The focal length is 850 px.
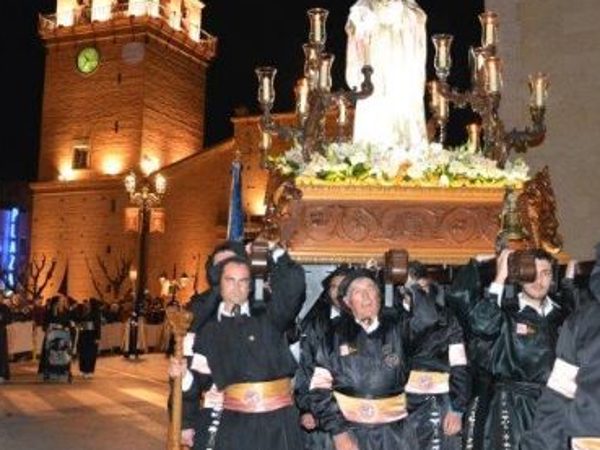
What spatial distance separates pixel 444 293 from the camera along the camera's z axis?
5.65m

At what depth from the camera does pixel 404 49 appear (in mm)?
7861

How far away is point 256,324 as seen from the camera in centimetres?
515

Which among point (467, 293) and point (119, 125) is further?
point (119, 125)

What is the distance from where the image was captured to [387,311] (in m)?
5.35

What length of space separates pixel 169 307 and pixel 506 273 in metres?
2.09

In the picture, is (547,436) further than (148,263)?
No

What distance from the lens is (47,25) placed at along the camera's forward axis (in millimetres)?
50769

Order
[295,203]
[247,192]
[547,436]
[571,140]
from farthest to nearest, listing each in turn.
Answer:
1. [247,192]
2. [571,140]
3. [295,203]
4. [547,436]

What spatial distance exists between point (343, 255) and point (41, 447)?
227 inches

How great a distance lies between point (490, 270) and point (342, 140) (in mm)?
2776

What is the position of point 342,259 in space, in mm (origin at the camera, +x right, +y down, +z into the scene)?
(331, 267, 6665)

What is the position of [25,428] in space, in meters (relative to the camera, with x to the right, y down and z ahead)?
(-3.93, 2.91, 12.24)

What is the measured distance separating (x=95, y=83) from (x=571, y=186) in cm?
4036

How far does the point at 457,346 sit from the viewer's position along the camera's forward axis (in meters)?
5.90

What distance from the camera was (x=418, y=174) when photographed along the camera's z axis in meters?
6.92

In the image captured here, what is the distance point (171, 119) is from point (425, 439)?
47.4 metres

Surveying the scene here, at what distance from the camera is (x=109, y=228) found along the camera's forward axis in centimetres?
4781

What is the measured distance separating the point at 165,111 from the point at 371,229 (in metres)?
45.3

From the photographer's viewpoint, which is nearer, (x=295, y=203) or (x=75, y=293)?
(x=295, y=203)

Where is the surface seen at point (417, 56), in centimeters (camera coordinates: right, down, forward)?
(109, -158, 792)

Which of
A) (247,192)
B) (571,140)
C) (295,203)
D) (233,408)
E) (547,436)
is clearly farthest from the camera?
(247,192)

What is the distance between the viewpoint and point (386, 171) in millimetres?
6881
